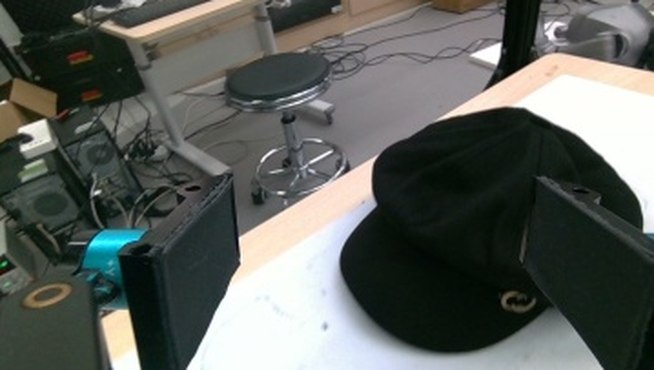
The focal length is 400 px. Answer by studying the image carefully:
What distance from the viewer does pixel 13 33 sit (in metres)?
2.31

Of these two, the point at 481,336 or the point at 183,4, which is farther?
the point at 183,4

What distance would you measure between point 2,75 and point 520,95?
8.911 feet

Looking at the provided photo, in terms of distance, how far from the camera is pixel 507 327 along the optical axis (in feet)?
0.93

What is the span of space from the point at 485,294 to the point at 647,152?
29.5 cm

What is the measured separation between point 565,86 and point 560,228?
0.57 meters

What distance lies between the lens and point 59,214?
4.054ft

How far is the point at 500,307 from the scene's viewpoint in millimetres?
282

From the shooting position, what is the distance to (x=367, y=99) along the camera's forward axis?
1968 millimetres

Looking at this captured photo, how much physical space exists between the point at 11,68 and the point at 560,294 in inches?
114.79

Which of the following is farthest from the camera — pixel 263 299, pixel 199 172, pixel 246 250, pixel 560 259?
pixel 199 172

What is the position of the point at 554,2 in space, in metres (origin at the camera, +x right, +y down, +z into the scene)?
(1.585, -1.269, 2.654)

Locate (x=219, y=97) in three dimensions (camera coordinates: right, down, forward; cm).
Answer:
(-60.7, -49.6, 226.0)

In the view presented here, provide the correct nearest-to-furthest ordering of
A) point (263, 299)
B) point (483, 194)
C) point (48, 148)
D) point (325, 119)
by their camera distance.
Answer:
point (483, 194), point (263, 299), point (48, 148), point (325, 119)

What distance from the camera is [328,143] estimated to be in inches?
57.69

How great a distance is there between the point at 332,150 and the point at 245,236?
3.430 feet

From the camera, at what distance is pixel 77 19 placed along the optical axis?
144.4cm

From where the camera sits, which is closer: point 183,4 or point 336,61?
point 183,4

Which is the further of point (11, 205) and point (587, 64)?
point (11, 205)

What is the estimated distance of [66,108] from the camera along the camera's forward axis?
234.0 centimetres

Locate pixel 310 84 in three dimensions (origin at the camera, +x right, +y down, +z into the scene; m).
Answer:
(-0.044, -0.272, 1.075)

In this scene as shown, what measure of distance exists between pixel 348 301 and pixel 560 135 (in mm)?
247

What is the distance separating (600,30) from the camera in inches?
65.76
